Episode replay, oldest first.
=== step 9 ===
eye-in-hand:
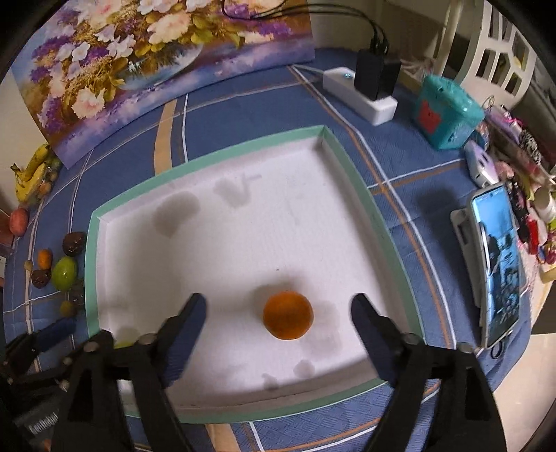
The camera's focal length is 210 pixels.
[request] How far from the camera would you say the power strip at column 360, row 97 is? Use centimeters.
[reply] 21.6 cm
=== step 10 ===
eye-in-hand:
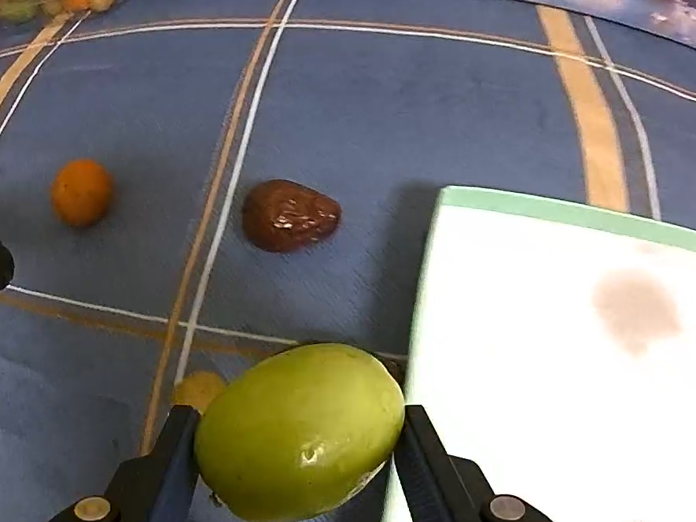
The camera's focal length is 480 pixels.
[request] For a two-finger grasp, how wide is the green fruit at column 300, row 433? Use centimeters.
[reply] 4.7 cm
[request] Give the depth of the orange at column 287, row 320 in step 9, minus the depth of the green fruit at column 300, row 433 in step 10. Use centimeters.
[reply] 4.2 cm
